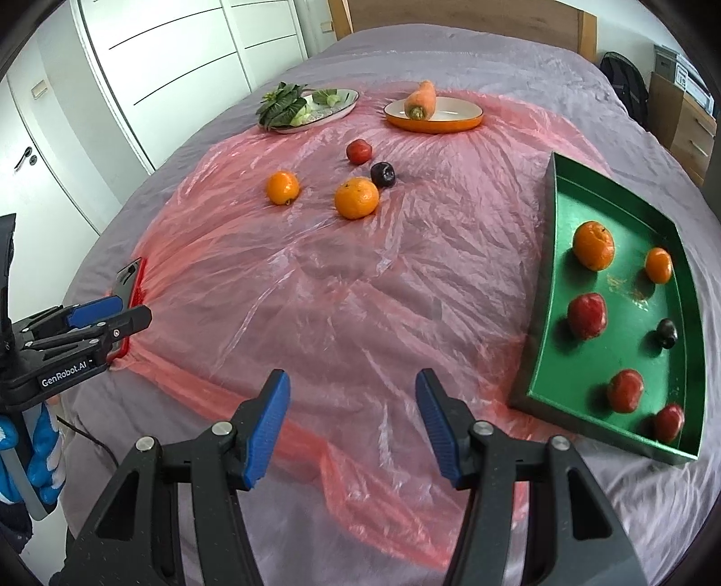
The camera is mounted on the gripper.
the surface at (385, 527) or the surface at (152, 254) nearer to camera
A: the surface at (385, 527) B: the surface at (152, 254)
A
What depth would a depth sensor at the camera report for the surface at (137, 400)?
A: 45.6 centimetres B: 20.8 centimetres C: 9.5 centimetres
B
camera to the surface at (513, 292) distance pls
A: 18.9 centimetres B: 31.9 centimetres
A
